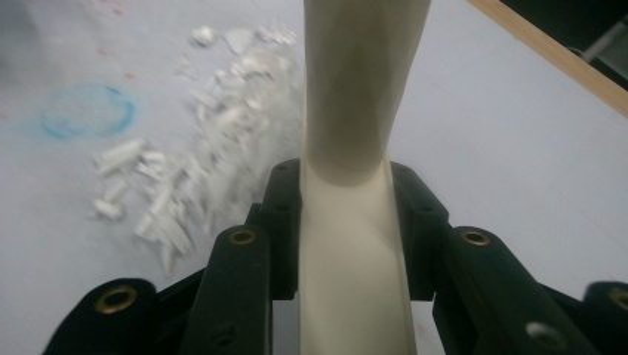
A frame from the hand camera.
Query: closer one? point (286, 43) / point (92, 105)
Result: point (92, 105)
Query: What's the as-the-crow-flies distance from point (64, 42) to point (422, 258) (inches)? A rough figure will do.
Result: ~10 in
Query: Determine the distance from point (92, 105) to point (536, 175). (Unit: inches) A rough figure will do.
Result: ~12 in
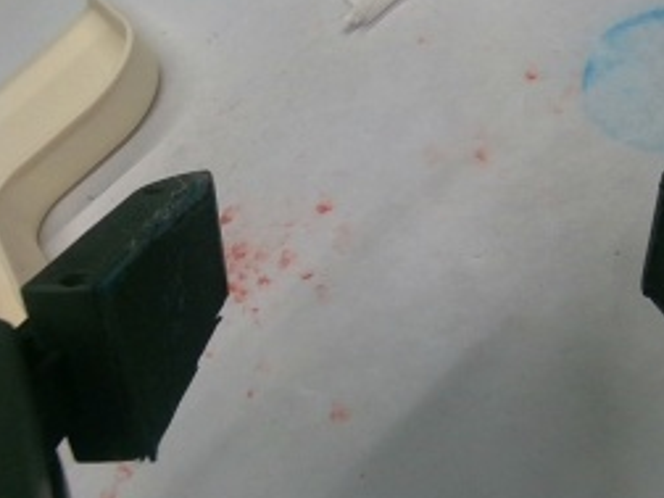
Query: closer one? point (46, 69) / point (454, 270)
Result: point (454, 270)
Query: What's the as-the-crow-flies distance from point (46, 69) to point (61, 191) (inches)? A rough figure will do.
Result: ~3 in
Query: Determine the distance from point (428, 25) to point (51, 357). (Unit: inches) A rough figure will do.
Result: ~6 in
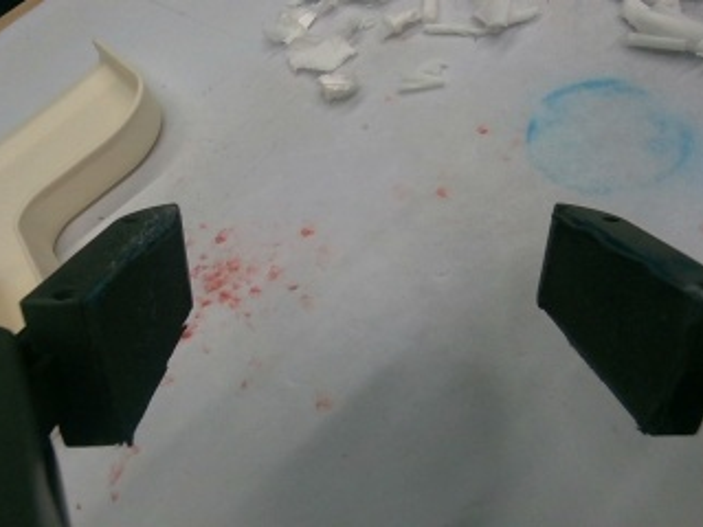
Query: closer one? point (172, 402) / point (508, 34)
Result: point (172, 402)
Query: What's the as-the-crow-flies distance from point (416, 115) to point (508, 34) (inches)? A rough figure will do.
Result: ~2 in
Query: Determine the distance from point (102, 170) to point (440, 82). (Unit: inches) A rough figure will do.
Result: ~5 in
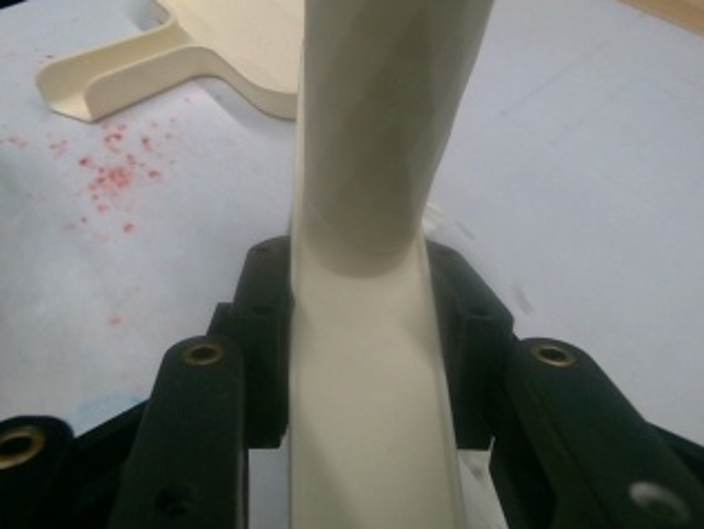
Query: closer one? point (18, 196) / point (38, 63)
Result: point (18, 196)
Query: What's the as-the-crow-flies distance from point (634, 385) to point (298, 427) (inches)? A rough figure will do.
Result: ~6 in
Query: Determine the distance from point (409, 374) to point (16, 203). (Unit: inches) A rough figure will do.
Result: ~8 in
